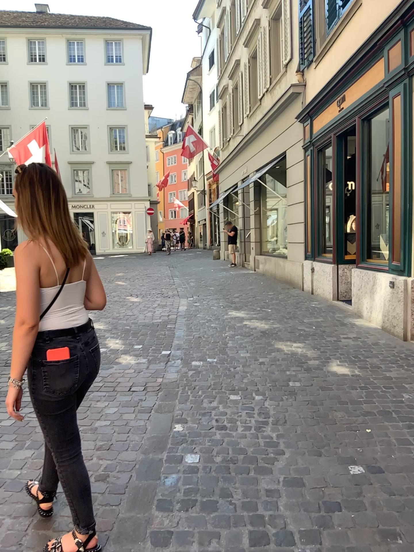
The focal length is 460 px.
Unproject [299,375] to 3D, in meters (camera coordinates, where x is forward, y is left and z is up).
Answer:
(4.02, -0.80, -0.88)

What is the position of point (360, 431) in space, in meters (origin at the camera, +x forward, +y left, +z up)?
(2.90, -0.96, -0.99)

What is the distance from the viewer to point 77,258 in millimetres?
1802

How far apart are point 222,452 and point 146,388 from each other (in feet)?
4.12

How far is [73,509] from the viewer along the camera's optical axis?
1838 mm

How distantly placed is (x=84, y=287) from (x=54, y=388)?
41cm

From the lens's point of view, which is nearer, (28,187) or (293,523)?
(28,187)

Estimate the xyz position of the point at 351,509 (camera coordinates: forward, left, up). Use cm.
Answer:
(213, -66, -108)

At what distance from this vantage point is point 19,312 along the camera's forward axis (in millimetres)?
1666

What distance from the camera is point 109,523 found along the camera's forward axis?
208 centimetres

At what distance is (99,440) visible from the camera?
9.41 ft

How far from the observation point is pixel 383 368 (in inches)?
160

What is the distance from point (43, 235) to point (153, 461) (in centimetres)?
152

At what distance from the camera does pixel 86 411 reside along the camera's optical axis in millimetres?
3328

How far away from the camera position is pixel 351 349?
15.4 feet

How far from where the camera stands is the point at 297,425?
119 inches

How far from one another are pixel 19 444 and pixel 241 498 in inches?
56.3

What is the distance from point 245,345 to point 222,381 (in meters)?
1.14

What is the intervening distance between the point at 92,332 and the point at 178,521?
961 mm
